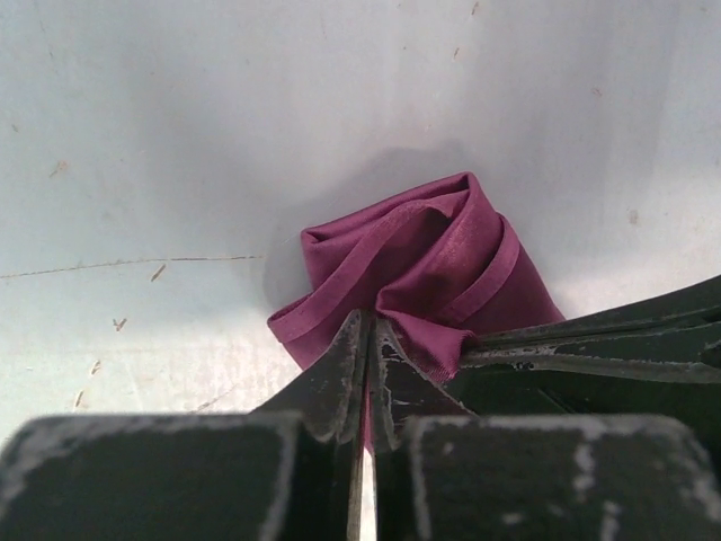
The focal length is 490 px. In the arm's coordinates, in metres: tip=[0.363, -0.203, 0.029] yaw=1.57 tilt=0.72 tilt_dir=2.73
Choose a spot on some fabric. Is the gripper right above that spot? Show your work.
Fabric: at (419, 259)
Spot straight below the gripper: (351, 311)
Offset right in the picture ≈ 0.018 m
Offset up in the picture ≈ 0.021 m
Picture right, in the arm's axes = (cos(yaw), sin(yaw)) = (cos(1.57), sin(1.57)) = (0.001, 1.000)
Picture up, in the arm's axes = (-sin(yaw), cos(yaw)) = (-1.000, 0.001)
Move = offset right * picture right + offset up * picture up = 0.018 * (0.001, 1.000) + 0.021 * (-1.000, 0.001) = (-0.021, 0.018) m
Target = tip + move = (0.363, -0.203) + (-0.021, 0.018) = (0.342, -0.185) m
Length of the move = sqrt((-0.021)^2 + 0.018^2) = 0.028 m
Lined up (within 0.02 m)? 0.028 >= 0.02, so no
